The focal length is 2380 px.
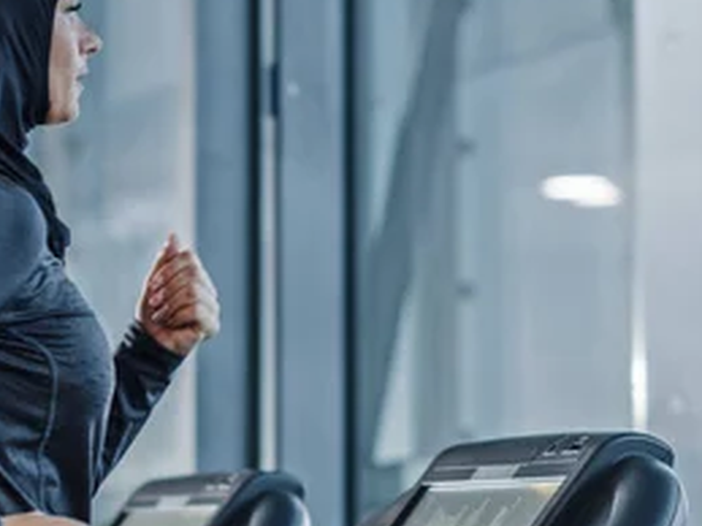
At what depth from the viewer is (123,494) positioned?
15.7 feet

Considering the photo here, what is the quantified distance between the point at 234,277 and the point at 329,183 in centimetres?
23

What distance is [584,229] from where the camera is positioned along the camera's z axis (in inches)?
143

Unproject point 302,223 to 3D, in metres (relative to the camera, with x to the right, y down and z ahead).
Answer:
(-0.08, -0.07, 4.12)

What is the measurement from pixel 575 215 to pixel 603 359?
24cm

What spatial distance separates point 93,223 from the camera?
16.8 ft

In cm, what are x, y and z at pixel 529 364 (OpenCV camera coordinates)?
(28, 16, 373)

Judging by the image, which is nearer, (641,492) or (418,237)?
(641,492)

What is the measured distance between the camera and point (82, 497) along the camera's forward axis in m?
1.96

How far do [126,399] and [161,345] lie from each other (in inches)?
2.6

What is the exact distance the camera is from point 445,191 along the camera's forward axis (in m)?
4.01

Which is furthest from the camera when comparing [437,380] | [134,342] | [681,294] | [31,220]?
[437,380]

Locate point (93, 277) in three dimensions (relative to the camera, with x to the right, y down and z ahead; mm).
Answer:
(-551, 32, 5096)

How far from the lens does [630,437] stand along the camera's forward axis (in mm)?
2537

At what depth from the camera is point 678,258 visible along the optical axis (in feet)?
10.8

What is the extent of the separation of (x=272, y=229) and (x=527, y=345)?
596 mm

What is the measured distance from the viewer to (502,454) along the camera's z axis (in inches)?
105

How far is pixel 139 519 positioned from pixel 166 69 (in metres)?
1.56

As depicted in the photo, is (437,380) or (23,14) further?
(437,380)

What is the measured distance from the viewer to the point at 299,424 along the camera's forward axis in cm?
408

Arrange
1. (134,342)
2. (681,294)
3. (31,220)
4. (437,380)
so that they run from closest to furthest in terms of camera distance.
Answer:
(31,220)
(134,342)
(681,294)
(437,380)

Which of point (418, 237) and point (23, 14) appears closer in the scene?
point (23, 14)

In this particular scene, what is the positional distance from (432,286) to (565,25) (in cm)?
55
